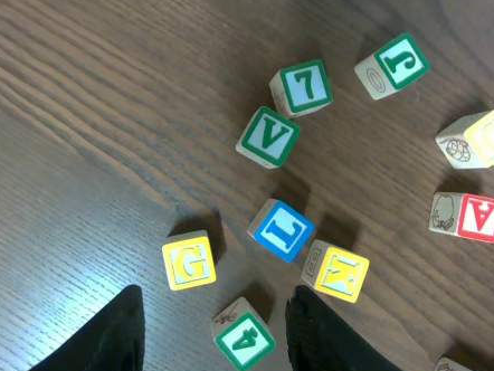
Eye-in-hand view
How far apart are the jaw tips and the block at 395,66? approximately 8.5 in
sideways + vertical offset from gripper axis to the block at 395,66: 4.8 in right, 1.3 in up
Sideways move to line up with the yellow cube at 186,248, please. 0.6 in left
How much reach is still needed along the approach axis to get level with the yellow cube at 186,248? approximately 4.6 in
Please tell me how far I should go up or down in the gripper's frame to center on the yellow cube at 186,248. 2.7 in down
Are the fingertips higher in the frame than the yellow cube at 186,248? no
